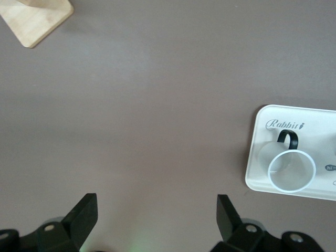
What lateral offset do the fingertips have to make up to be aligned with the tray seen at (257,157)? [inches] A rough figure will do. right 9 inches
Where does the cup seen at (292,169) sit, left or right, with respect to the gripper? right
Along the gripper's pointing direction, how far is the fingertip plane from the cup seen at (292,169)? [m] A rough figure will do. 0.32 meters
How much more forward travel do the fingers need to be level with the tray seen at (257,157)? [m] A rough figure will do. 0.34 meters
